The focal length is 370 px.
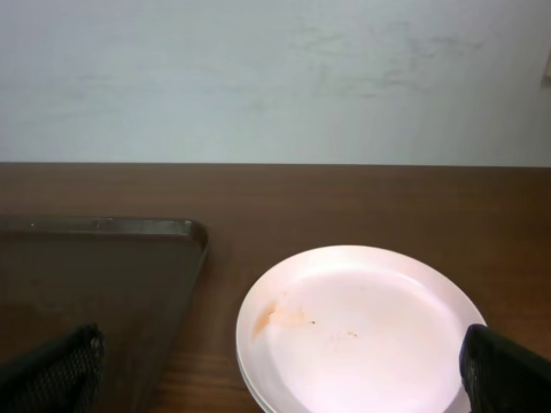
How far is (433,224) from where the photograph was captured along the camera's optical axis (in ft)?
1.484

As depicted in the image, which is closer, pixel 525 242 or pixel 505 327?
pixel 505 327

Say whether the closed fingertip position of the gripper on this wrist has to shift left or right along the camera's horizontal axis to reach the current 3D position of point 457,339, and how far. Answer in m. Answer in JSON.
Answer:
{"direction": "right", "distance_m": 0.140}

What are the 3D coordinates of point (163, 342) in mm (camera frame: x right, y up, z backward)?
(-92, -112, -306)

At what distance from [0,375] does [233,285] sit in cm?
30.4

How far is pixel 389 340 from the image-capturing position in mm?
292

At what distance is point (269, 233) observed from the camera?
444 mm

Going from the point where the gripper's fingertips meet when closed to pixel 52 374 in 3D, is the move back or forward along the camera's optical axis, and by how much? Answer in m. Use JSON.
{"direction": "back", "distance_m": 0.019}

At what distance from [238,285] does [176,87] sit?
0.361m

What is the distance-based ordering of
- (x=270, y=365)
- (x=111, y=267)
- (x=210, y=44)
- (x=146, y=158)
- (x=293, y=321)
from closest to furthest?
(x=270, y=365)
(x=293, y=321)
(x=111, y=267)
(x=210, y=44)
(x=146, y=158)

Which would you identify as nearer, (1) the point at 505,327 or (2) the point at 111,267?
(1) the point at 505,327

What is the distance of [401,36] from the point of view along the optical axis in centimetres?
51.9

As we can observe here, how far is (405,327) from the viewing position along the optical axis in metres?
0.301

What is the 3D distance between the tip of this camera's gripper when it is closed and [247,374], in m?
0.178

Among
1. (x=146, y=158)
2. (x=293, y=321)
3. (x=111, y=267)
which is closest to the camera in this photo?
(x=293, y=321)

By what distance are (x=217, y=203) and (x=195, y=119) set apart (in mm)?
171

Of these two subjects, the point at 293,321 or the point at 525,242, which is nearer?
the point at 293,321

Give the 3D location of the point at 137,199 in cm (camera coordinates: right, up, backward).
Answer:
(-19.6, 1.1, -53.1)

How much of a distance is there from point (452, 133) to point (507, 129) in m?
0.083

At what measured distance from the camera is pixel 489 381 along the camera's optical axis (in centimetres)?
8.1

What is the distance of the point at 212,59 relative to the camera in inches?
21.93

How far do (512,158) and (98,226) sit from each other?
2.043 ft

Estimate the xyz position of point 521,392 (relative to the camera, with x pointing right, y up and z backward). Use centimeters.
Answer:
(4.7, -3.6, -7.1)

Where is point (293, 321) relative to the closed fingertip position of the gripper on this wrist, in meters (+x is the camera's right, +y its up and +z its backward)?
(0.014, -0.061, -0.213)

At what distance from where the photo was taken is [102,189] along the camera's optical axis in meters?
0.560

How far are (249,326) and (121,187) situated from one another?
368 mm

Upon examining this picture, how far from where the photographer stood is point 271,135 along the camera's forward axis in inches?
23.95
